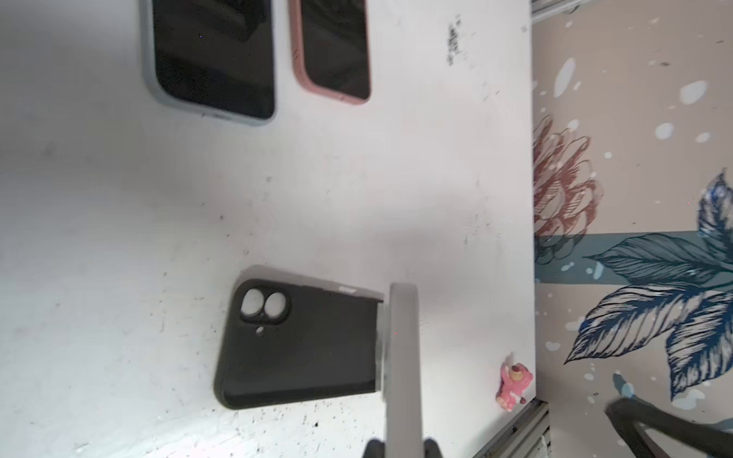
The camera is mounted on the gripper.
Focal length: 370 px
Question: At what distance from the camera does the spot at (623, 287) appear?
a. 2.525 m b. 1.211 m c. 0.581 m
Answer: c

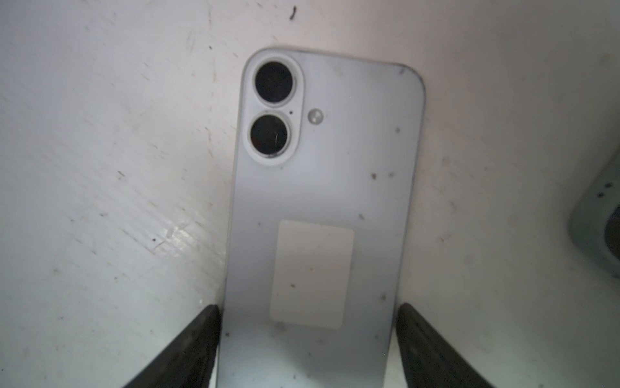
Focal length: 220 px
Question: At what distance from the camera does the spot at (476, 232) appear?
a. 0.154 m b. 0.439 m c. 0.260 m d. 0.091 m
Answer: d

